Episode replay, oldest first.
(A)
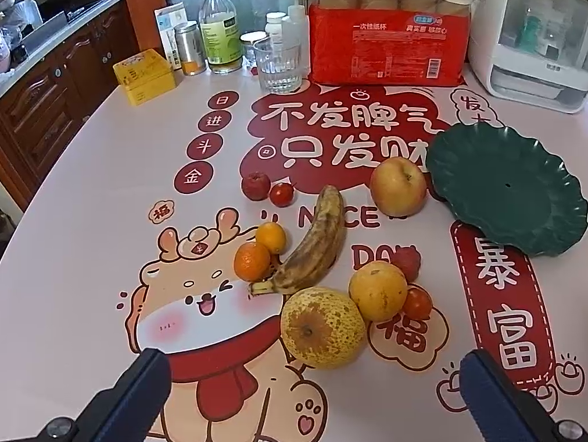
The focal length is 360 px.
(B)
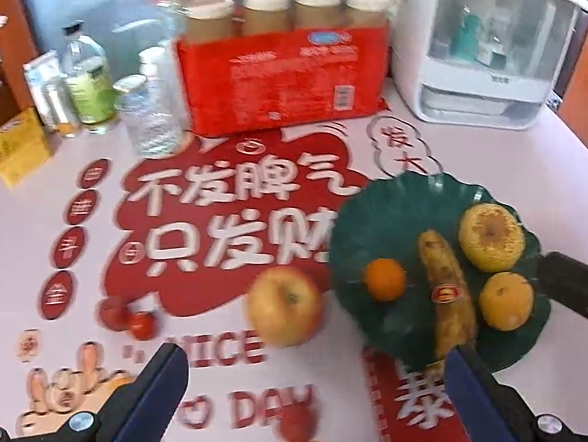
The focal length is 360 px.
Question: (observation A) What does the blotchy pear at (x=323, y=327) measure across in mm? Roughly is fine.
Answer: Roughly 69 millimeters.

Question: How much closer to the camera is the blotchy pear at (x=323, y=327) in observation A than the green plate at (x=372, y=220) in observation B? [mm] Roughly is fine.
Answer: 99 millimeters.

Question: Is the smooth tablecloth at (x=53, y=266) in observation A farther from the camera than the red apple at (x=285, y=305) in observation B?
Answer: Yes.

